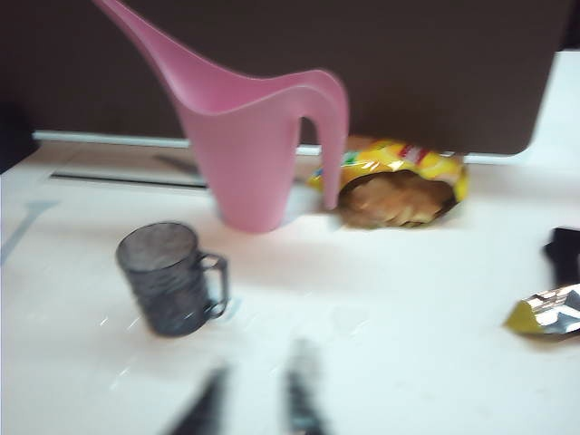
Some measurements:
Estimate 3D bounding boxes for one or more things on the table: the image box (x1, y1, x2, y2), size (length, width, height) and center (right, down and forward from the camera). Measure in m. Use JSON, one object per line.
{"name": "black object", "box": [117, 222, 228, 336], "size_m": [0.128, 0.079, 0.096], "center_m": [-0.109, 0.054, 0.444]}

